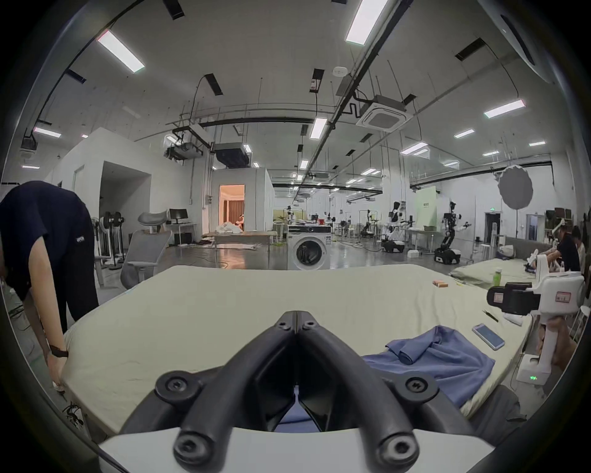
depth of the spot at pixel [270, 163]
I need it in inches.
around 353.9 in
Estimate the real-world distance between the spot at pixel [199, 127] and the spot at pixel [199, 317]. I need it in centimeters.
around 503.1 cm
